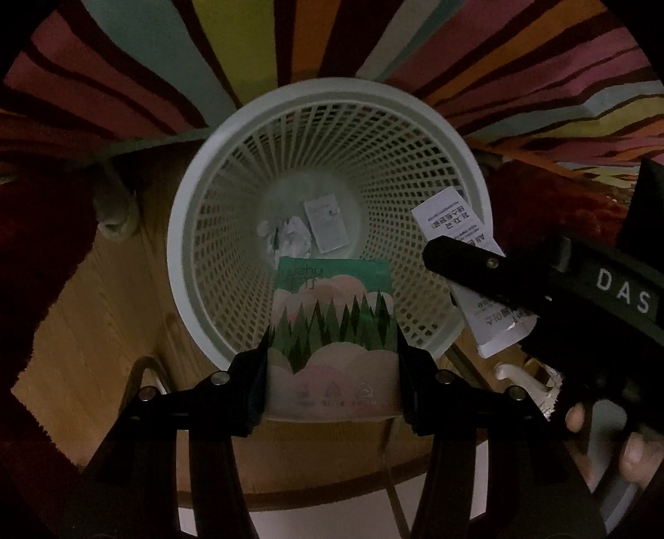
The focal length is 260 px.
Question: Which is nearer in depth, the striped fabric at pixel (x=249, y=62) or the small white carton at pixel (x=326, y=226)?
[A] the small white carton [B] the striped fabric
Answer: B

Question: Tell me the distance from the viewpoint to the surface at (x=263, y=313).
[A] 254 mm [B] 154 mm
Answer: A

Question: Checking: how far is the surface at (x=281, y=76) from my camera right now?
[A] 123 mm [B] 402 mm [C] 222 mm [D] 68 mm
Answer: A

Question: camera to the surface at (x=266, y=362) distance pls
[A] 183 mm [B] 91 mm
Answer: B

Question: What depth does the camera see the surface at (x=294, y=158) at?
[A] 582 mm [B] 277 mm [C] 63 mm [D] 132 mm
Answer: B

